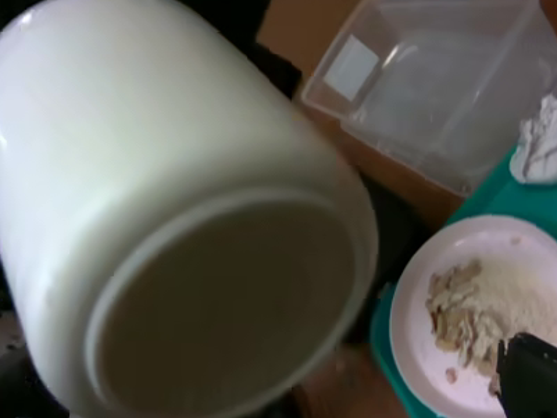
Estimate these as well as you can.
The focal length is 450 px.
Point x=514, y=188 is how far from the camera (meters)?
About 0.445 m.

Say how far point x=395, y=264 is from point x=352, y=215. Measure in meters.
Just about 0.444 m.

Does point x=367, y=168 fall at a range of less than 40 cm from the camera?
No.

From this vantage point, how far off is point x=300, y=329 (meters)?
Looks like 0.079 m.

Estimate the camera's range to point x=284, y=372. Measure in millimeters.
The depth is 84 mm.

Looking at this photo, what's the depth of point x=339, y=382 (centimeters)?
Somewhere near 52.4 cm.

